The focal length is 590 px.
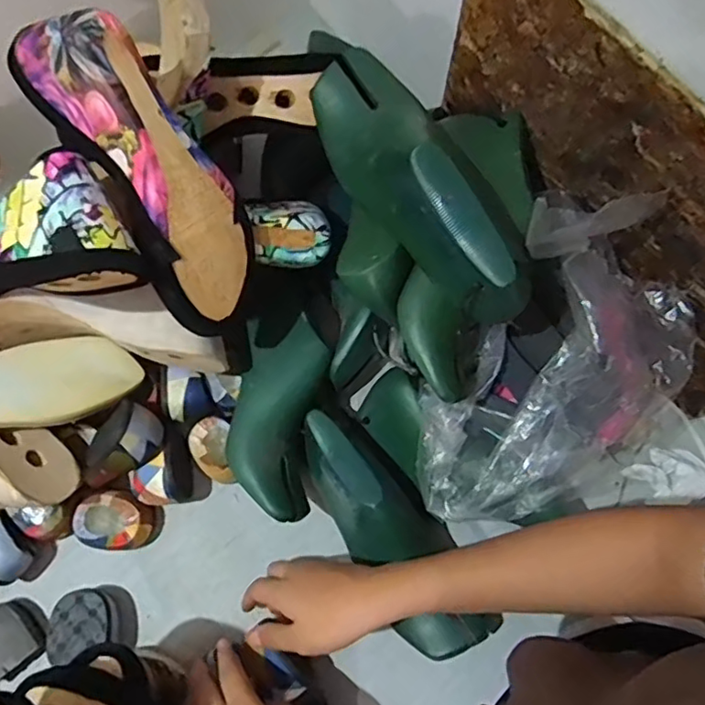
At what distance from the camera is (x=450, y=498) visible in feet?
1.584

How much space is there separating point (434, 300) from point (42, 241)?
260 millimetres

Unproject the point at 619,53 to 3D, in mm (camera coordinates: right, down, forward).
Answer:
(164, -183, 363)

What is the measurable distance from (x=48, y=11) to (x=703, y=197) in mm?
533

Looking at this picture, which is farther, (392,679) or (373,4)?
(373,4)

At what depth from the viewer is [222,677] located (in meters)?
0.432

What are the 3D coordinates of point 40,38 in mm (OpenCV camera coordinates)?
(-195, -196, 370)

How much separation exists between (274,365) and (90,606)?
0.252 metres

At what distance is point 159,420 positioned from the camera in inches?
20.39

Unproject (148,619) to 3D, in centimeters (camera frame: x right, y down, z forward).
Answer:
(-17.9, 23.4, 51.9)

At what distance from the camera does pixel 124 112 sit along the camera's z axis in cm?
37.4

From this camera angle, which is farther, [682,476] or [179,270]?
[682,476]

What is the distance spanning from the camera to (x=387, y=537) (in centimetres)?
46.4

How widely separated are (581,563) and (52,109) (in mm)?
457

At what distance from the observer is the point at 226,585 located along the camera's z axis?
52.8 cm

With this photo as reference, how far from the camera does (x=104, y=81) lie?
1.196 feet

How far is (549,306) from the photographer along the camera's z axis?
469 millimetres

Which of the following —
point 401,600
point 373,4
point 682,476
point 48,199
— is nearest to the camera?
point 48,199

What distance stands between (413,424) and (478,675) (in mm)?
216

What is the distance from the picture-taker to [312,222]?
0.465 metres

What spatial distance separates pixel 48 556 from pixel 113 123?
1.257 ft

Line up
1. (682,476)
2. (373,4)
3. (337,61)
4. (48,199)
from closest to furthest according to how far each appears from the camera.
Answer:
(48,199) → (337,61) → (682,476) → (373,4)

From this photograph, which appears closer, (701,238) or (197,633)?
(701,238)
